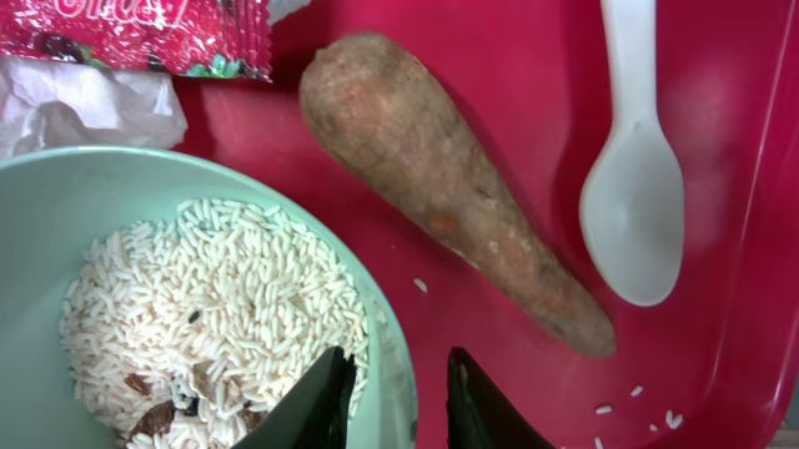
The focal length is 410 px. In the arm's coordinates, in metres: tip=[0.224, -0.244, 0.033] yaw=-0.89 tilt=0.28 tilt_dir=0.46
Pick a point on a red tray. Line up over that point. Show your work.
Red tray: at (512, 54)
Where the gripper would land: (390, 305)
Offset right in the picture ~ 0.036 m
Offset up in the picture ~ 0.079 m
Picture right, in the arm's axes = (cos(yaw), sin(yaw)) = (cos(-0.89), sin(-0.89)) = (0.629, -0.777)
Picture up, in the arm's axes = (-sin(yaw), cos(yaw)) = (0.777, 0.629)
Move = offset right * picture right + offset up * picture up = 0.036 * (0.629, -0.777) + 0.079 * (0.777, 0.629) = (0.084, 0.022) m
Goal = tip + move = (0.224, -0.244) + (0.084, 0.022) = (0.308, -0.222) m
Length of the move = sqrt(0.084**2 + 0.022**2) = 0.087 m
Lined up before the move (within 0.02 m)? 0.087 >= 0.02, so no
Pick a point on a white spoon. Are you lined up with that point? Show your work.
White spoon: at (631, 200)
Where the gripper would land: (390, 305)
Offset right in the picture ~ 0.072 m
Offset up in the picture ~ 0.037 m
Picture right, in the arm's axes = (cos(yaw), sin(yaw)) = (cos(-0.89), sin(-0.89)) = (0.629, -0.777)
Picture up, in the arm's axes = (-sin(yaw), cos(yaw)) = (0.777, 0.629)
Move = offset right * picture right + offset up * picture up = 0.072 * (0.629, -0.777) + 0.037 * (0.777, 0.629) = (0.074, -0.033) m
Goal = tip + move = (0.224, -0.244) + (0.074, -0.033) = (0.298, -0.277) m
Length of the move = sqrt(0.074**2 + (-0.033)**2) = 0.081 m
Lined up (within 0.02 m)? 0.081 >= 0.02, so no
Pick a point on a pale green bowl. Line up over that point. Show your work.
Pale green bowl: at (45, 218)
Where the gripper would land: (390, 305)
Offset right in the picture ~ -0.090 m
Offset up in the picture ~ 0.032 m
Picture right, in the arm's axes = (cos(yaw), sin(yaw)) = (cos(-0.89), sin(-0.89)) = (0.629, -0.777)
Picture up, in the arm's axes = (-sin(yaw), cos(yaw)) = (0.777, 0.629)
Move = offset right * picture right + offset up * picture up = -0.090 * (0.629, -0.777) + 0.032 * (0.777, 0.629) = (-0.032, 0.090) m
Goal = tip + move = (0.224, -0.244) + (-0.032, 0.090) = (0.192, -0.154) m
Length of the move = sqrt((-0.032)**2 + 0.090**2) = 0.096 m
Lined up before the move (within 0.02 m)? 0.096 >= 0.02, so no
